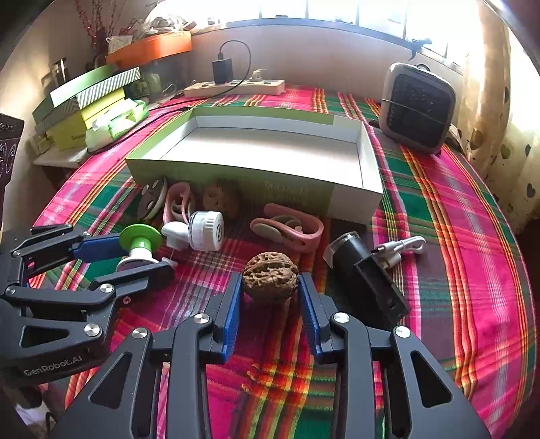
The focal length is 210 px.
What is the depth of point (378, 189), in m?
0.14
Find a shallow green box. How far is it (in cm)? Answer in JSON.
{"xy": [236, 176], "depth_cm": 15.3}
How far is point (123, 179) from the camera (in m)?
0.21
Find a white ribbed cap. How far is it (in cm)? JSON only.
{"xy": [206, 230], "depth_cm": 12.7}
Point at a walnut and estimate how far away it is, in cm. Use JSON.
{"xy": [271, 279], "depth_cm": 10.1}
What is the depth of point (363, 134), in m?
0.20
